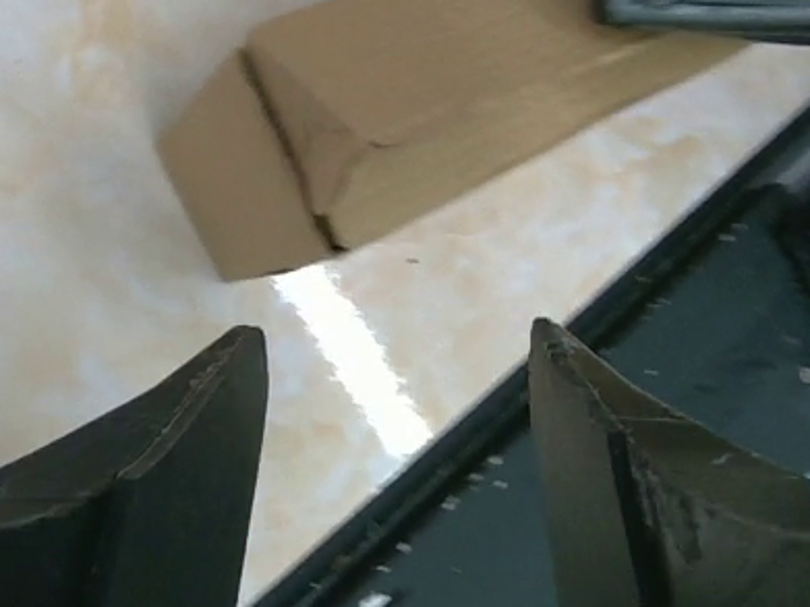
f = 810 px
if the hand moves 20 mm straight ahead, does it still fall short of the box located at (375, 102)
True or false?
true
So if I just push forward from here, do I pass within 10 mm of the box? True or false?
false
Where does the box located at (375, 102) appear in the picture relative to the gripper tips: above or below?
above
